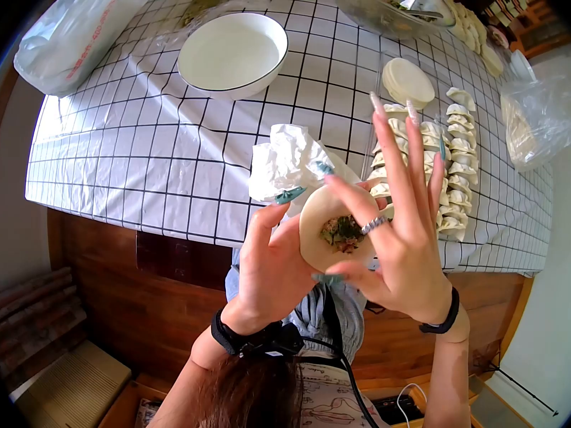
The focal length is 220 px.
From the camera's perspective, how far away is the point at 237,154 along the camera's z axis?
10.25 inches

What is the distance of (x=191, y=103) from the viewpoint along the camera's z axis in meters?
0.254

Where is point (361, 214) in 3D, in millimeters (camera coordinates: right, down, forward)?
(52, 0, 145)

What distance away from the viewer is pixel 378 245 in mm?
136

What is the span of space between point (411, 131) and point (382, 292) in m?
0.116

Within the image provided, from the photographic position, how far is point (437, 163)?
0.419ft

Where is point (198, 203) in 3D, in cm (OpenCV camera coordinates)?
(-11.1, -1.4, 26.4)

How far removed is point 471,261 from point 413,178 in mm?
313

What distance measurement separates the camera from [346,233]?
0.176 metres

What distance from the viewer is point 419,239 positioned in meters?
0.126

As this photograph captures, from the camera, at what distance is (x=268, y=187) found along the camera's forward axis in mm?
230

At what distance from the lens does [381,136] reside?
0.125 metres

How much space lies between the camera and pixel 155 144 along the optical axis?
0.255 m

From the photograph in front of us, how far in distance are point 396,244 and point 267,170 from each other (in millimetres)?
155

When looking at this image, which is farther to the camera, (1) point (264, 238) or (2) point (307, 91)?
(2) point (307, 91)

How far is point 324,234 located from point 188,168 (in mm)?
193

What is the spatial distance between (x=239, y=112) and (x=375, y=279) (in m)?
0.246

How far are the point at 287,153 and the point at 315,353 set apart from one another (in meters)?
0.319

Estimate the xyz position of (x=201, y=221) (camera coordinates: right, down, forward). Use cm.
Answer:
(-10.8, 0.9, 26.5)
